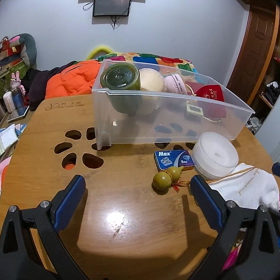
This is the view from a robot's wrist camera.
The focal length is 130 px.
In terms of distance to the camera, between the round white jar at <215, 158> and the blue max blade box at <174, 159> the larger belongs to the blue max blade box.
Of the spot at <216, 217> and the spot at <82, 167>, nearest the camera position is the spot at <216, 217>.
A string stretched from the round white jar at <215, 158> to the olive gourd charm at <165, 179> would measure 64 mm.
As the crow flies, the spot at <131, 152> to the blue max blade box at <174, 159> is 54 mm.
Given the spot at <194, 67> and the olive gourd charm at <165, 179>, the farther one from the lens is the spot at <194, 67>.
The spot at <131, 152> sits 166 mm from the camera.
The spot at <237, 146> lies at roughly 213 mm from the camera.
